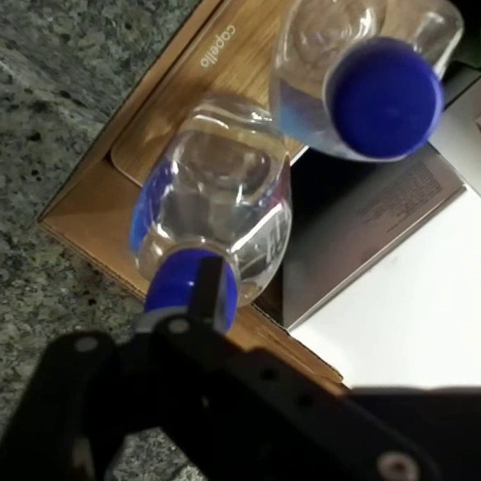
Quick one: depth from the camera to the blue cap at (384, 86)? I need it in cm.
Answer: 12.8 centimetres
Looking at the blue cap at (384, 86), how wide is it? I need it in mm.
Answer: 30 millimetres
